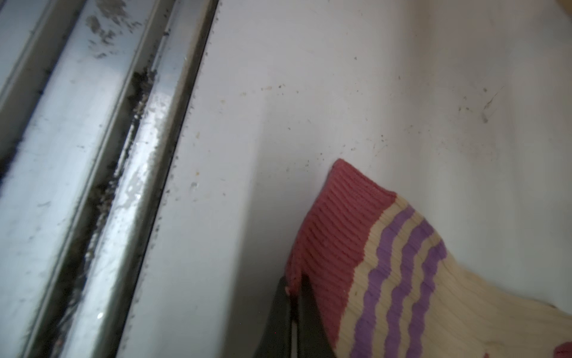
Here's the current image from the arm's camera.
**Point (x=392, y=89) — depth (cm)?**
15.4

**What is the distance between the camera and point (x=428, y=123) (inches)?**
6.5

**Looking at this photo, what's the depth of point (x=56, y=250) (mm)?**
69

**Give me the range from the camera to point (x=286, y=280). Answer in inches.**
3.6

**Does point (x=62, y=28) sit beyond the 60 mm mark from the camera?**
yes

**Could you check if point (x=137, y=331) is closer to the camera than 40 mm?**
no

